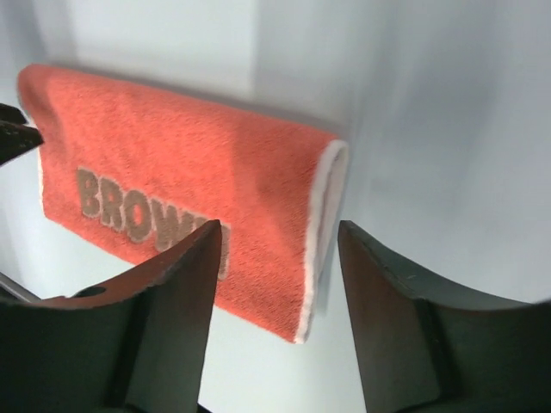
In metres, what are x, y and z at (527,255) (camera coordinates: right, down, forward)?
(0.114, 0.024, 0.153)

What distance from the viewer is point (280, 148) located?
0.171 meters

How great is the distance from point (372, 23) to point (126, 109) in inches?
5.95

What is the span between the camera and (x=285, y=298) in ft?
0.643

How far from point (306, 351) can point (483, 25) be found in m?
0.213

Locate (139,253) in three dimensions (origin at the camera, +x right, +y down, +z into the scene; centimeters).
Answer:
(-10.4, 3.7, 24.8)

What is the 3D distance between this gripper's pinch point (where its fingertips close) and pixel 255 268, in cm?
5.7

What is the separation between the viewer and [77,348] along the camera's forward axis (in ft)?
0.170

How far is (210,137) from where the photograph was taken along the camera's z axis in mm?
188

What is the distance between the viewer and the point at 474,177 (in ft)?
0.505

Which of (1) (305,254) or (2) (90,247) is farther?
(2) (90,247)

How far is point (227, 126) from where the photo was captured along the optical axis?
0.602 feet

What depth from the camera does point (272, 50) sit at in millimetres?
183

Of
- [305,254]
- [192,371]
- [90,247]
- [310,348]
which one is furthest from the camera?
[90,247]

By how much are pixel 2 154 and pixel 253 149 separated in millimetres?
182

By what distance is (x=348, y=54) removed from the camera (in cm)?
16.5

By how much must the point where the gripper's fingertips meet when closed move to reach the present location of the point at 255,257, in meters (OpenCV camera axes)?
(-0.013, 0.015, 0.049)

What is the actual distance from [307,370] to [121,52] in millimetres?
265

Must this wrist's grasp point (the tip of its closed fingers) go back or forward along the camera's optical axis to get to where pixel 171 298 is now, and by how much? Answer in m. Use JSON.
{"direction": "back", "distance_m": 0.064}

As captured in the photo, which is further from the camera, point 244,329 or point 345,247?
point 244,329

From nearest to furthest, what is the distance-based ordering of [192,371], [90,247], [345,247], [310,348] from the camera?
[192,371]
[345,247]
[310,348]
[90,247]

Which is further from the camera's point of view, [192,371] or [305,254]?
[305,254]

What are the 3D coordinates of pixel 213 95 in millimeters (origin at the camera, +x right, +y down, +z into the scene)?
(-42, -68, 210)

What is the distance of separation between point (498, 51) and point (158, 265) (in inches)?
6.06

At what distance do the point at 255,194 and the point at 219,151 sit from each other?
0.032 metres

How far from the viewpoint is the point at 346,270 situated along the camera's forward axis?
138 millimetres

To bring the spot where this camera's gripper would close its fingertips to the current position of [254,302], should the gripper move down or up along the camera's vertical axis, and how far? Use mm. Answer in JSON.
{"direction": "down", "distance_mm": 44}
